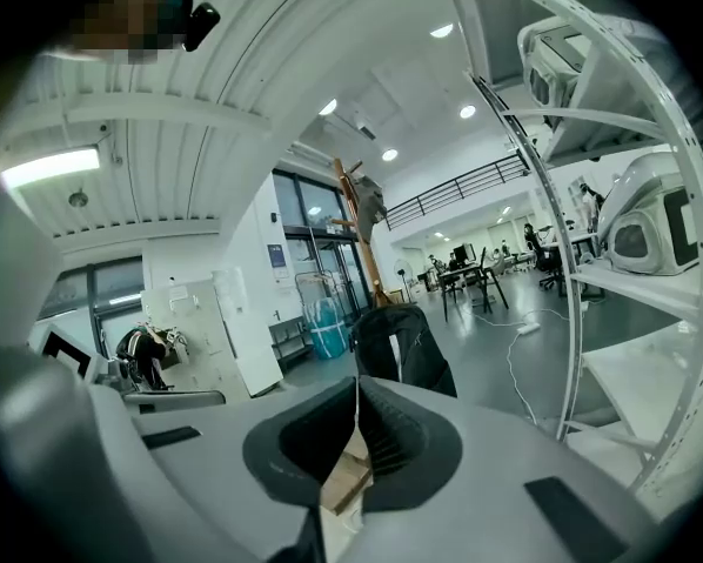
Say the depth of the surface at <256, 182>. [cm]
roughly 178.1 cm
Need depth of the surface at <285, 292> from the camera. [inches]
roughly 124.2 in
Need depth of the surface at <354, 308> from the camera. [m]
roughly 4.920 m
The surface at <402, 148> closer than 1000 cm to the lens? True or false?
true
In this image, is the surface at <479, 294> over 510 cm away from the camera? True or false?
false
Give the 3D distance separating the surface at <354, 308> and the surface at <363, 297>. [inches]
roughly 23.5 in
